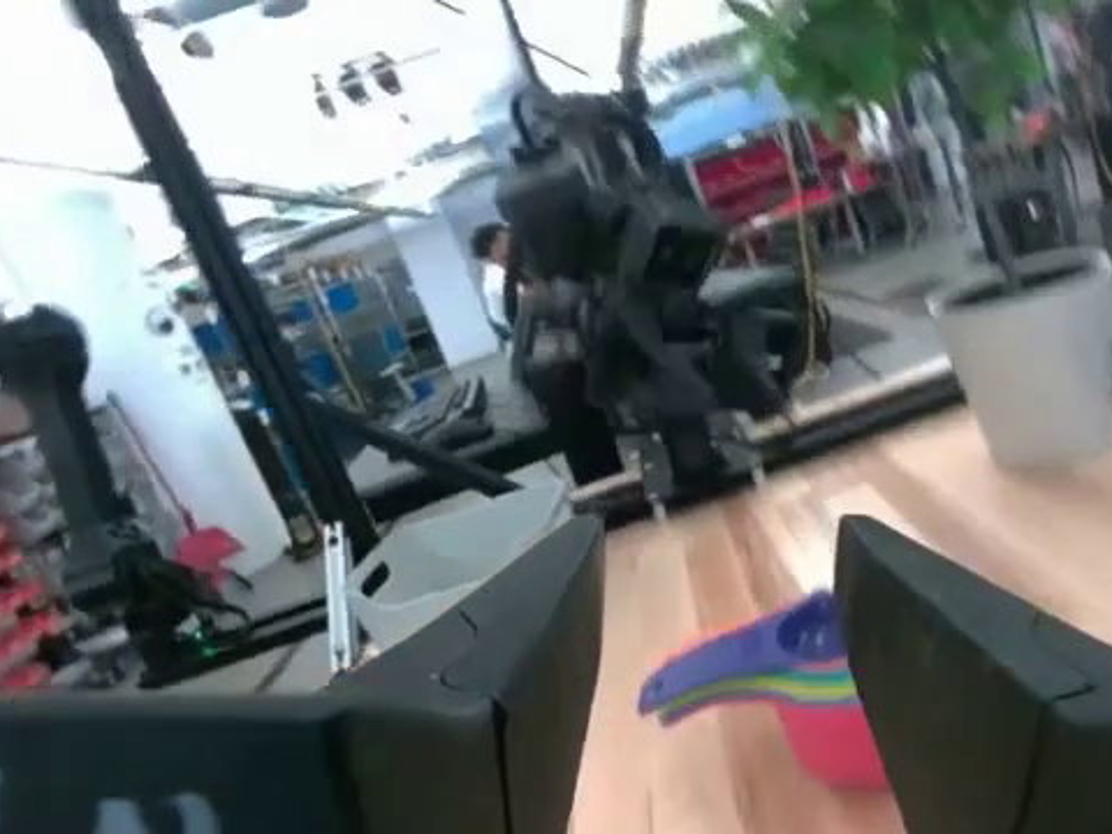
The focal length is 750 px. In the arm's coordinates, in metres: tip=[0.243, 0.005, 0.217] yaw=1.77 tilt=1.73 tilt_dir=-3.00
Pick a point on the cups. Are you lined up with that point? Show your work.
Cups: pixel (795, 682)
Spot straight below the gripper: below the image
Offset right in the image ≈ 0.001 m
Offset up in the image ≈ 0.212 m
Image right, in the arm's axes = (cos(yaw), sin(yaw)) = (cos(1.77), sin(1.77)) = (-0.198, 0.980)
Image up, in the arm's axes = (-sin(yaw), cos(yaw)) = (-0.980, -0.198)
Move = offset right × image right + offset up × image up = 0.001 × (-0.198, 0.980) + 0.212 × (-0.980, -0.198) = (-0.208, -0.041) m
New position = tip + move = (0.243, 0.005) + (-0.208, -0.041) = (0.035, -0.036) m
Distance to move = √((-0.208)² + (-0.041)²) = 0.212 m
Lined up (within 0.02 m)? 0.212 ≥ 0.02, so no
